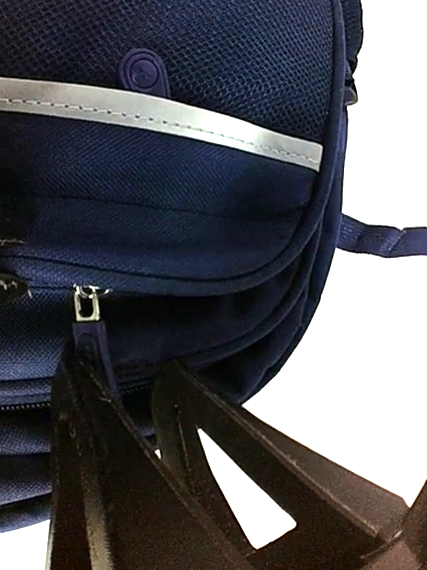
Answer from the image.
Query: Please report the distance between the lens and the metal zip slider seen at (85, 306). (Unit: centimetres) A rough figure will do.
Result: 11
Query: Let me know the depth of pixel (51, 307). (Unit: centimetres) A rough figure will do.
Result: 11
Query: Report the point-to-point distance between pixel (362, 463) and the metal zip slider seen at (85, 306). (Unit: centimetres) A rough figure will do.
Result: 24
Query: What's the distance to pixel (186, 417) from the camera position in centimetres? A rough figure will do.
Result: 11
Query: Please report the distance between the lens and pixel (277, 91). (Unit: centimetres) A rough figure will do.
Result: 12
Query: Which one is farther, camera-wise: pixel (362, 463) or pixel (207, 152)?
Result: pixel (362, 463)
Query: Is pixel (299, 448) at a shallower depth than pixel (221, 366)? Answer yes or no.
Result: Yes.
